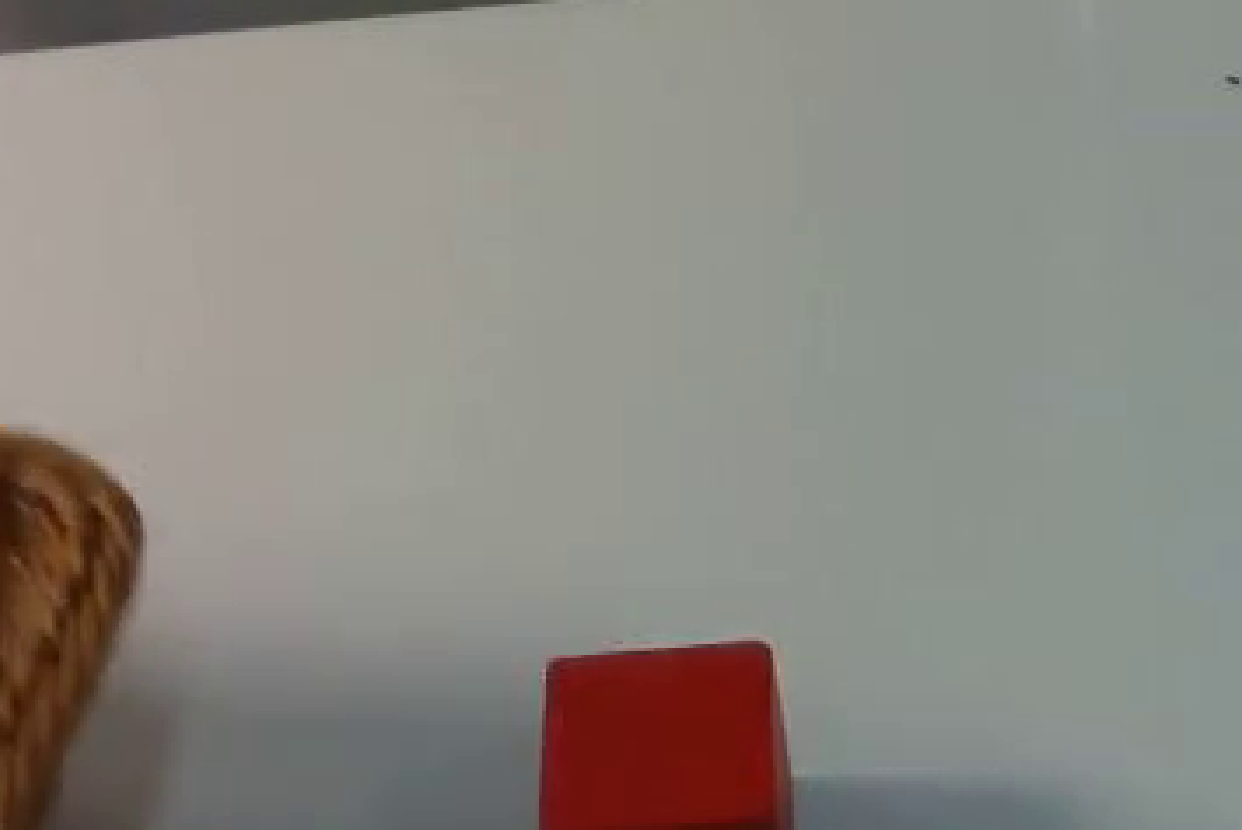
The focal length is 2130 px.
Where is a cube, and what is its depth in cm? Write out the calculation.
Position in the image: (666, 810)
Opposite edges: (541, 815), (789, 794)
Size in pixels = sqrt((789 - 541)**2 + (815 - 794)**2) = 249 px
Physical size ~ 5.1 cm
Distance = focal length * physical size / size in pixels = 2130 * 5.1 / 249 = 43.6 cm
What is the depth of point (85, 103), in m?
0.706
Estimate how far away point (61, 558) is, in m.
0.471
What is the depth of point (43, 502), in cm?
48.4
